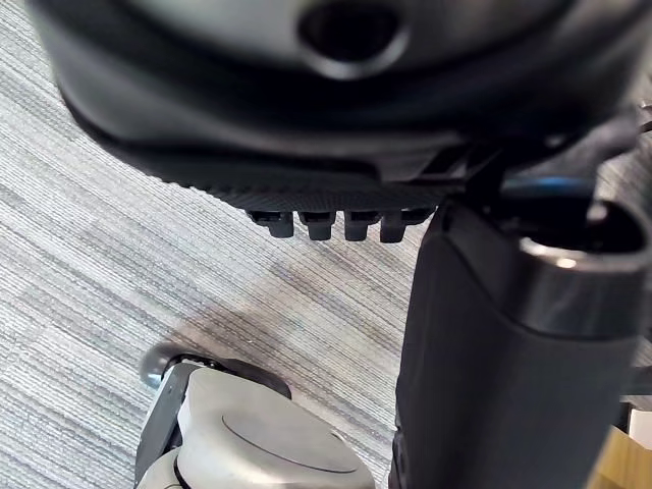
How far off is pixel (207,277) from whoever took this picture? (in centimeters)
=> 42.1 centimeters.
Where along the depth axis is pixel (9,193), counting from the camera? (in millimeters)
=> 375 millimeters.
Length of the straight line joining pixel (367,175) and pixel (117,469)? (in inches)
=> 19.0 inches.
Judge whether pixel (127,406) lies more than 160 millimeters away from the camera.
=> Yes.
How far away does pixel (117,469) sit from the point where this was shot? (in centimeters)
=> 35.9 centimeters.
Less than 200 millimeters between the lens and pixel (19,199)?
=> No.
